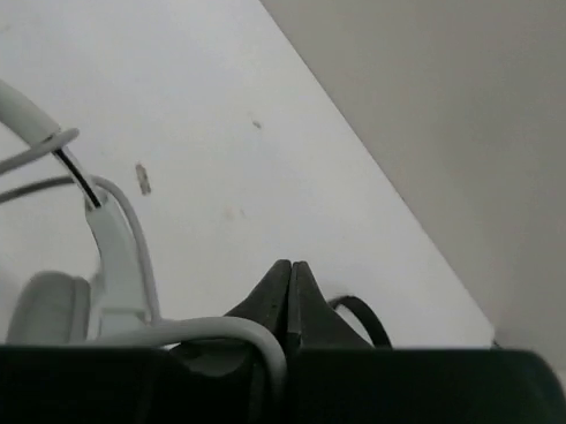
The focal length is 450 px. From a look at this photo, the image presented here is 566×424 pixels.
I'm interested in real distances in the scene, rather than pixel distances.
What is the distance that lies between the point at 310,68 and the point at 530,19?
0.288m

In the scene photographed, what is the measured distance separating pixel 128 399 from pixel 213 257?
44.7 centimetres

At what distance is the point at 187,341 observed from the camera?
83 millimetres

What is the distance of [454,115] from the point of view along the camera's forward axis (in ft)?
1.840

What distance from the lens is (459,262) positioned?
0.704 metres

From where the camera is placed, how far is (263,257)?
1.672ft

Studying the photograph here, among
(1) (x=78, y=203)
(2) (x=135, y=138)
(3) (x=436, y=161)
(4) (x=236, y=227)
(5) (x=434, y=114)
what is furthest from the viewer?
(3) (x=436, y=161)

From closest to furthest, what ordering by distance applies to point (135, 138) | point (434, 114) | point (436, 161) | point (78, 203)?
1. point (78, 203)
2. point (135, 138)
3. point (434, 114)
4. point (436, 161)

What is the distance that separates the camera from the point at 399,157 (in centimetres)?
64.6

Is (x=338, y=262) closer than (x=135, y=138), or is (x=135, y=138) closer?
(x=135, y=138)

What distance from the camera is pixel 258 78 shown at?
1.896 feet

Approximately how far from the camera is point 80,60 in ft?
1.459

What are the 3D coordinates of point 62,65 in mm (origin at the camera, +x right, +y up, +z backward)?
(-206, 138, -434)

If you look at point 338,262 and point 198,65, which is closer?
point 198,65

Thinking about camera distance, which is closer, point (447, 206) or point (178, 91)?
point (178, 91)

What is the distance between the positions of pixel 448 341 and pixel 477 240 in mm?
159

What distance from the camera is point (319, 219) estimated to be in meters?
0.577

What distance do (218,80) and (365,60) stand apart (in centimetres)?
19.4

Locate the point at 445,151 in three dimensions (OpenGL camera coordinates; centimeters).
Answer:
(22.0, 8.2, -59.9)

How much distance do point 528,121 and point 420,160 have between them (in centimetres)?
15.4

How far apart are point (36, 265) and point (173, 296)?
11.9 cm

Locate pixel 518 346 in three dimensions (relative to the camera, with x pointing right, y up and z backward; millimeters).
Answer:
(401, -229, -744)

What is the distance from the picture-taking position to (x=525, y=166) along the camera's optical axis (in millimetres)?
548
